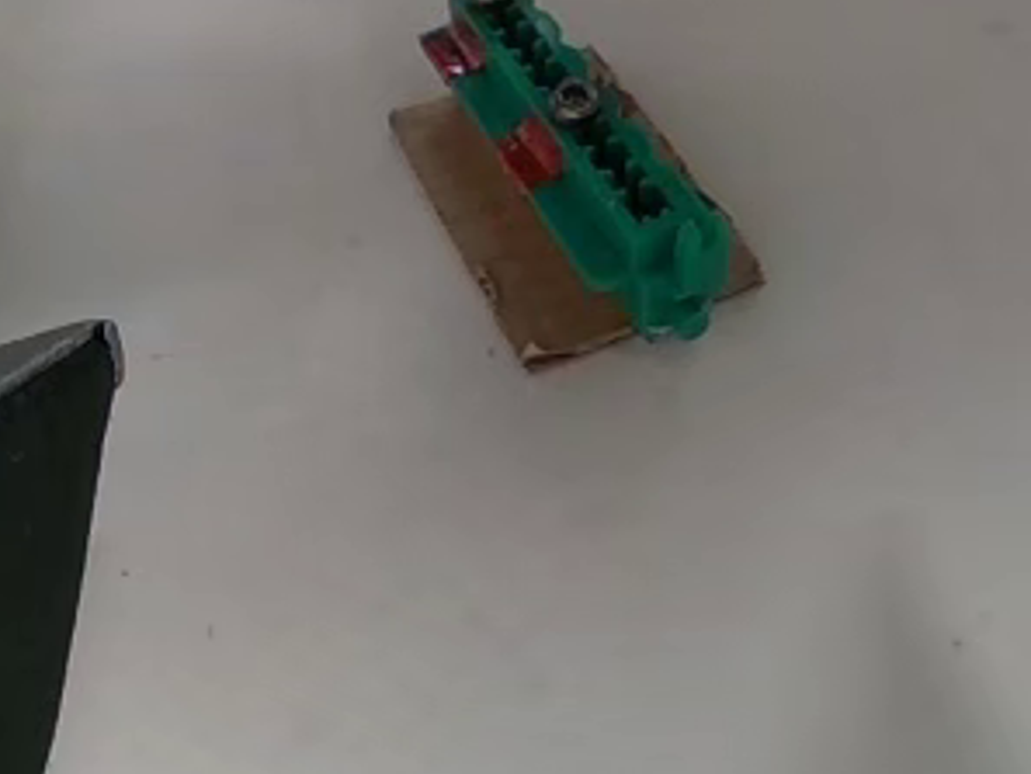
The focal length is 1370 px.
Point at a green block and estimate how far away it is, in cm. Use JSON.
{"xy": [643, 241], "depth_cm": 13.2}
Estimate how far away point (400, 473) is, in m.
0.134
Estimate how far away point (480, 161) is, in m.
0.157
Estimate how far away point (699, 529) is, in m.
0.128
